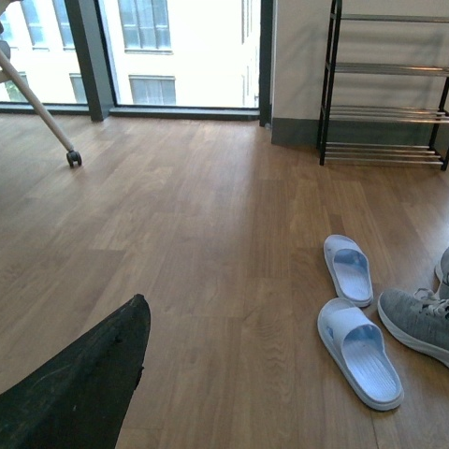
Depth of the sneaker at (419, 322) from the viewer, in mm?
approx. 704 mm
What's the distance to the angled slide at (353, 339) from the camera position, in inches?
approx. 27.0 in
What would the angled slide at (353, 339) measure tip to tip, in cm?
approx. 22.2 cm
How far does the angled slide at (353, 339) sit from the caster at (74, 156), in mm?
approx. 1285 mm
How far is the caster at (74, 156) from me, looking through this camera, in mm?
approx. 1453 mm
